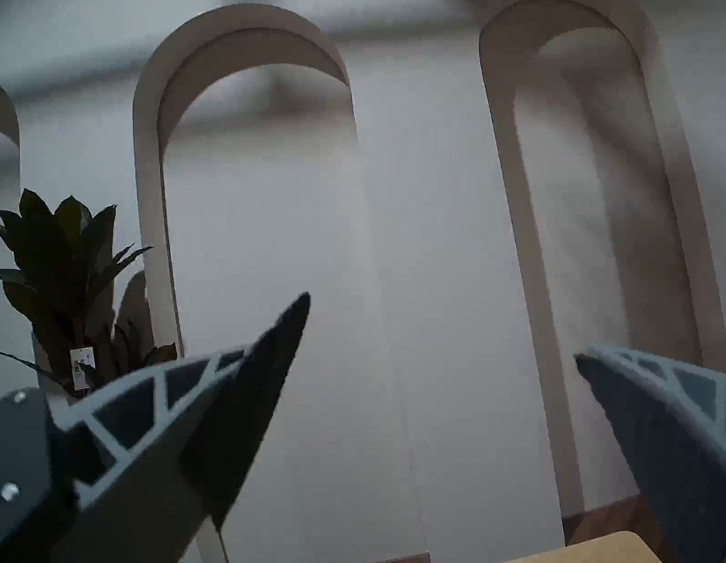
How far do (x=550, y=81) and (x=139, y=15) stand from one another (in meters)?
1.670

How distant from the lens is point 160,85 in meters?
1.721

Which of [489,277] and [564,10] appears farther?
[564,10]

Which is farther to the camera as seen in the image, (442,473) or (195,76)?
(195,76)

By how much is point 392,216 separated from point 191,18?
106.4 centimetres

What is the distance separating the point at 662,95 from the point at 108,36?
7.329 ft

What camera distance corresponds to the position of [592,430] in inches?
66.78

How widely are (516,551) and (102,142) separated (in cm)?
208.7

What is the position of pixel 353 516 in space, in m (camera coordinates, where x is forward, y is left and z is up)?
(1.759, 0.047, -0.912)

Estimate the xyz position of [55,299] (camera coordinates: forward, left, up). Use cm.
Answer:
(137.0, 94.3, -7.0)

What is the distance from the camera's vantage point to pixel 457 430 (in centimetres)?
154.6

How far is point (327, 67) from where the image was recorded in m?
1.725

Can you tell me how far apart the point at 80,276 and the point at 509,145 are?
1.595 m

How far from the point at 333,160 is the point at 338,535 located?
145.7cm

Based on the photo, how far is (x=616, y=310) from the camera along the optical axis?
66.07 inches

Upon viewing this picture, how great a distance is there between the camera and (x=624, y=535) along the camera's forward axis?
1.639 ft

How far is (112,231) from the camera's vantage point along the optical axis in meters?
1.570

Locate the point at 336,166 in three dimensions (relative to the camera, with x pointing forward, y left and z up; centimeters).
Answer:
(173.1, 11.7, 44.4)

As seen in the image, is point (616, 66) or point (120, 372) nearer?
point (120, 372)

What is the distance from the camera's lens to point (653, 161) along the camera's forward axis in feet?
5.426

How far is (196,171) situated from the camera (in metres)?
1.765
